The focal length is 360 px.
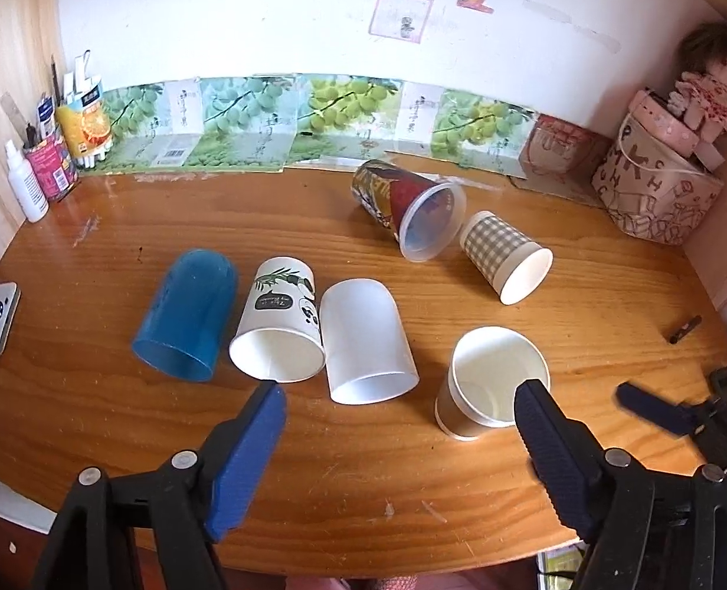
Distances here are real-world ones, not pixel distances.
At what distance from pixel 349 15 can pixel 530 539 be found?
1.957ft

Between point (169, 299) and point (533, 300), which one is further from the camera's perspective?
point (533, 300)

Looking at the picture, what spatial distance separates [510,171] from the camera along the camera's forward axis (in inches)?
20.18

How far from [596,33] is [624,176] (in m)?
0.234

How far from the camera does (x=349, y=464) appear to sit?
0.254 metres

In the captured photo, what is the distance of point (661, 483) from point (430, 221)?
365mm

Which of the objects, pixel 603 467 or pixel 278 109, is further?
pixel 278 109

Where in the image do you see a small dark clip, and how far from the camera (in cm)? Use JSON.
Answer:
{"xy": [684, 329], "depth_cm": 35.1}

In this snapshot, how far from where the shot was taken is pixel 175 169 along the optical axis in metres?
0.442

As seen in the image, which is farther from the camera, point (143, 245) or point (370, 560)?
point (143, 245)

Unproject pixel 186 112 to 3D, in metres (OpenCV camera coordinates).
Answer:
(-0.284, -0.283, 0.470)

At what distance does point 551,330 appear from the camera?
34.5cm

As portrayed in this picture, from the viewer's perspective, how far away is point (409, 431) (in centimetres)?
27.3

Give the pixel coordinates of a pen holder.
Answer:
(57, 155)

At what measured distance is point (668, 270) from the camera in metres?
0.434

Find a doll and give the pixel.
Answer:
(711, 97)

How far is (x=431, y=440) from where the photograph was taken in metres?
0.270

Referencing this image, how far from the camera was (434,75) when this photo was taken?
43.4 cm

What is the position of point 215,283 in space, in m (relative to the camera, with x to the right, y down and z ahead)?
(-0.122, -0.009, 0.282)

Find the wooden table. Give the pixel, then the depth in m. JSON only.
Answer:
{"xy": [100, 414], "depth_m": 0.245}

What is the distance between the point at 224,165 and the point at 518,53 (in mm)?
439
